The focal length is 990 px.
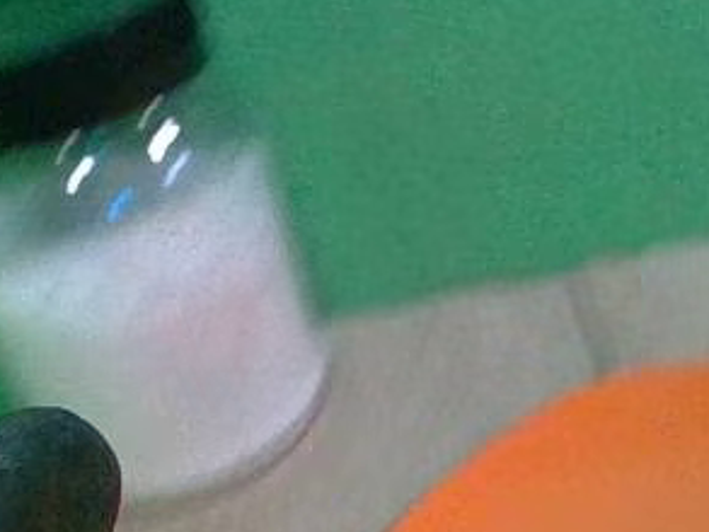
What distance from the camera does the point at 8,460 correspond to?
0.259 ft

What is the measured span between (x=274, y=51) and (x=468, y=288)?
123mm

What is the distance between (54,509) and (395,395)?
286 millimetres

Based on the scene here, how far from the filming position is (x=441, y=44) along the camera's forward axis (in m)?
0.358

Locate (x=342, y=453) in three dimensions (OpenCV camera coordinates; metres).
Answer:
(-0.004, 0.066, 0.345)

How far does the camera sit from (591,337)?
1.206 ft

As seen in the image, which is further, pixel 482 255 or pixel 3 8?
pixel 482 255

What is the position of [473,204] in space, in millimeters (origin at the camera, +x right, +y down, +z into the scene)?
(46, -23, 389)

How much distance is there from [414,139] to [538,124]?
0.045m

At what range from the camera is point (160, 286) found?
30.1 cm

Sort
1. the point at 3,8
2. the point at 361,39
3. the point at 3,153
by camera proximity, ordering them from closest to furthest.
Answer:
the point at 3,153 → the point at 3,8 → the point at 361,39

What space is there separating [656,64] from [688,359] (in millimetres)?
105

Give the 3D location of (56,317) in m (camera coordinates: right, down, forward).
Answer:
(-0.090, 0.016, 0.297)

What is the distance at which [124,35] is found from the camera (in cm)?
26.8

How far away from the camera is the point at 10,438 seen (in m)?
0.082

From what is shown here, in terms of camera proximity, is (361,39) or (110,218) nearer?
(110,218)

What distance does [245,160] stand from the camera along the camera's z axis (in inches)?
12.97

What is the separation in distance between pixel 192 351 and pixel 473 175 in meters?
0.134

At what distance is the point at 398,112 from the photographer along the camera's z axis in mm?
370

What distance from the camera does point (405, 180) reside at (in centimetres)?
38.4

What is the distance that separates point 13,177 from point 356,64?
13.5 centimetres

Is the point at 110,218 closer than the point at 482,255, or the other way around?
the point at 110,218

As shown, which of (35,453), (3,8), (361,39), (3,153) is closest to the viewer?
(35,453)
